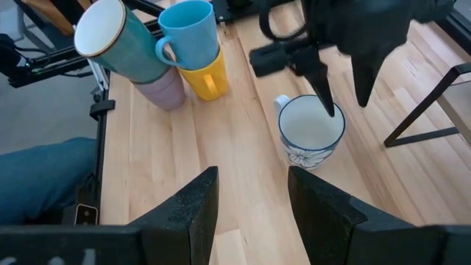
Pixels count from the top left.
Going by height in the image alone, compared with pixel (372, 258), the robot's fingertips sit higher.
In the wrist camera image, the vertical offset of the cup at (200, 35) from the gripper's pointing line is 6.9 cm up.
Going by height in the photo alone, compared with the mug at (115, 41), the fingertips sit lower.
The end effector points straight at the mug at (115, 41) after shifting 16.6 cm to the left and 6.0 cm up.
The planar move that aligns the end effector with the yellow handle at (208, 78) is 5.2 cm to the left and 0.0 cm up.
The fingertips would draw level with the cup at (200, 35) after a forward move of 30.1 cm.
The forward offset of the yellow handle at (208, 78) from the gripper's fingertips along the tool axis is 32.7 cm.
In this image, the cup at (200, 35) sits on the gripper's left.
